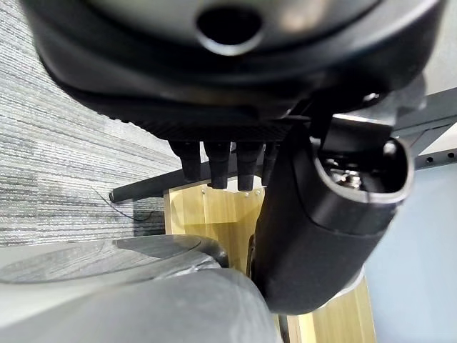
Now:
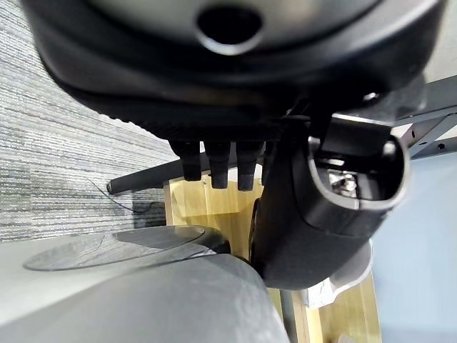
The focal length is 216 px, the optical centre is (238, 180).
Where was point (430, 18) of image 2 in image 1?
on the gripper
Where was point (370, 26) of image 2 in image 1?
on the gripper
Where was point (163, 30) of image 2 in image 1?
on the gripper
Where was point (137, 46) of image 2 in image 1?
on the gripper
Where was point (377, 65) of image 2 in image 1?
on the gripper
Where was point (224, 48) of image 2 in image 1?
on the gripper
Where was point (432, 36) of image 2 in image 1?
on the gripper
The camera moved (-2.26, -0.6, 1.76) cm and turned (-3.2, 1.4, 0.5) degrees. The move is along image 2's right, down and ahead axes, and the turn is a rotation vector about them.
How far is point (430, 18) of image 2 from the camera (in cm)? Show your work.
Same point in image 1: it moves with the camera, so can't triangulate
Depth: about 4.0 cm
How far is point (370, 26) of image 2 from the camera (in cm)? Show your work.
Same point in image 1: it moves with the camera, so can't triangulate
Depth: about 4.1 cm
